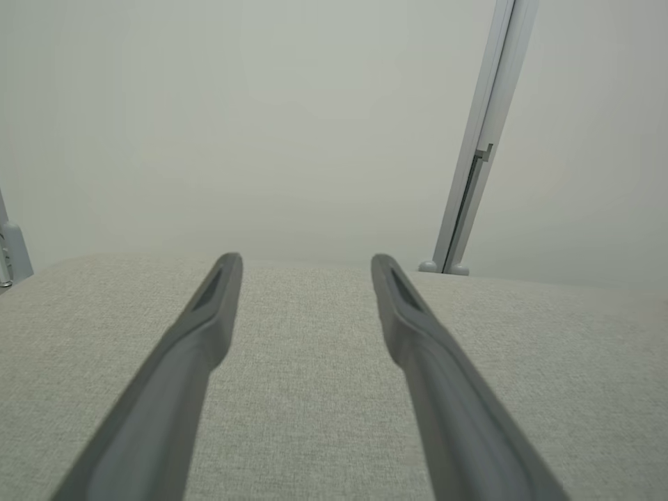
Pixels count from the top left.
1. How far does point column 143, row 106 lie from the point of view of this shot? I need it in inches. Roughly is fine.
Depth: 25in.
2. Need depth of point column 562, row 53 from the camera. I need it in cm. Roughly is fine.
Roughly 60cm from the viewpoint.
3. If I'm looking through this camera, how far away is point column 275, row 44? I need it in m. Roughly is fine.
Looks like 0.59m.
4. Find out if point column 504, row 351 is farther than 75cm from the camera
no
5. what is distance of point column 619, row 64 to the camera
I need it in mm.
It's about 601mm away.
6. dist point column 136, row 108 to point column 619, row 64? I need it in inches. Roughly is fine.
It comes to 36in.
